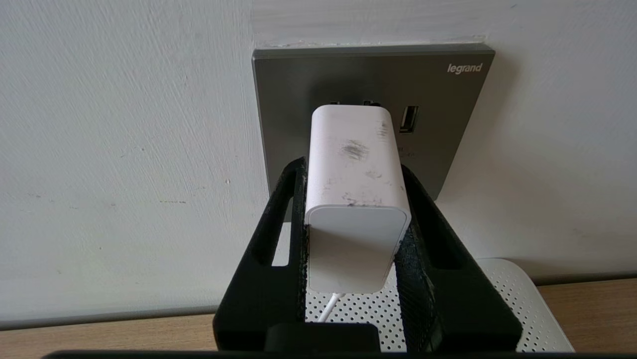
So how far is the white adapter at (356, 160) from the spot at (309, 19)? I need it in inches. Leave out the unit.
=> 2.2
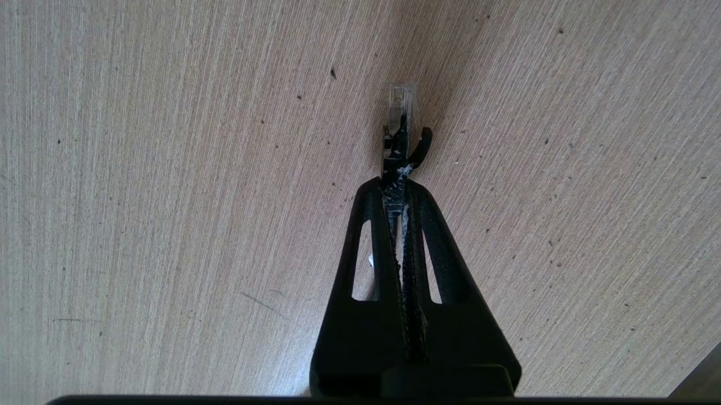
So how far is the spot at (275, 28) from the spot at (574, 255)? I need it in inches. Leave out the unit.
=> 5.5
